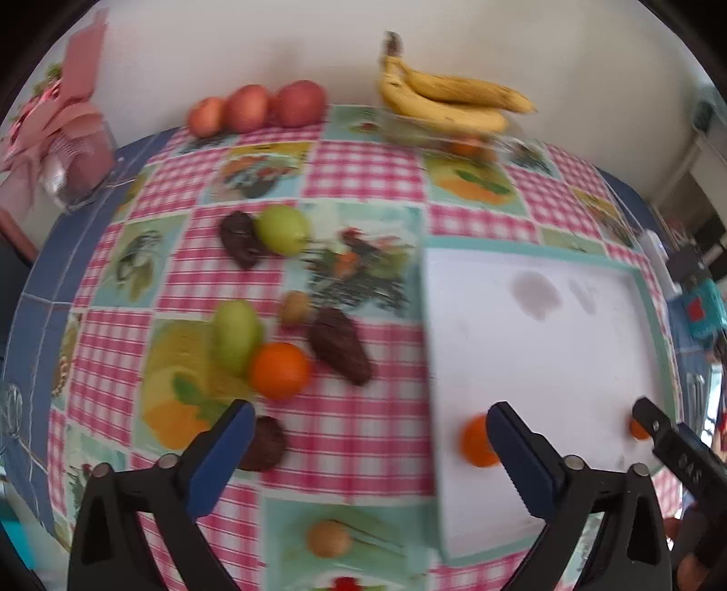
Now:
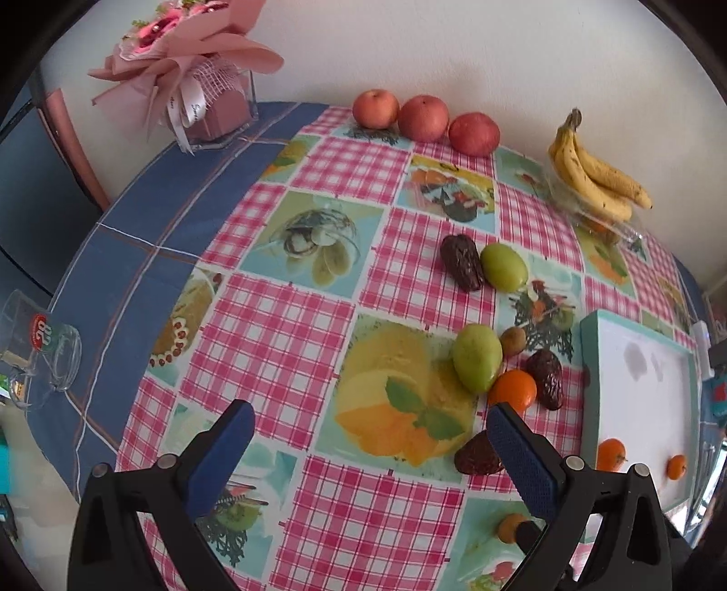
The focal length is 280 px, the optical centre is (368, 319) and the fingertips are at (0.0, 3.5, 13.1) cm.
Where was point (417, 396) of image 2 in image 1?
[197, 387]
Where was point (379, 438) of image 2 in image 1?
[172, 432]
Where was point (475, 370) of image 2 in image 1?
[221, 352]
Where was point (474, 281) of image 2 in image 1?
[242, 255]
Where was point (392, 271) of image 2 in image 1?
[184, 270]
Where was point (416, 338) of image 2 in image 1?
[196, 330]
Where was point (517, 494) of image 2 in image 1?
[332, 496]
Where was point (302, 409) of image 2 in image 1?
[124, 413]
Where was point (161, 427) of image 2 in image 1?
[62, 444]
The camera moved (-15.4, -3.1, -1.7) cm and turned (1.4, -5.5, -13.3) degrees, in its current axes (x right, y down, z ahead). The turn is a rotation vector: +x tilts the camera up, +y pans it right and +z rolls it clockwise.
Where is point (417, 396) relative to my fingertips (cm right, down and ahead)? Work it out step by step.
Same point in image 1: (197, 387)
Lens distortion: too large to triangulate
Depth by eye ≈ 20.1 cm
Right of the camera ≈ 3.7 cm
Down from the camera ≈ 5.7 cm
Offset = (right, down, depth) - fingertips = (3.7, 5.7, 20.1) - (0.0, 3.5, 13.1) = (3.7, 2.2, 7.0) cm
Between the fingers? no
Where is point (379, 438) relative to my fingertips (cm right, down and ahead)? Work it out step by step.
Same point in image 1: (172, 432)
Lens distortion: too large to triangulate
Depth by eye ≈ 18.6 cm
Right of the camera ≈ 0.8 cm
Down from the camera ≈ 8.5 cm
Offset = (right, down, depth) - fingertips = (0.8, 8.5, 18.6) - (0.0, 3.5, 13.1) = (0.8, 5.0, 5.5) cm
Between the fingers? no
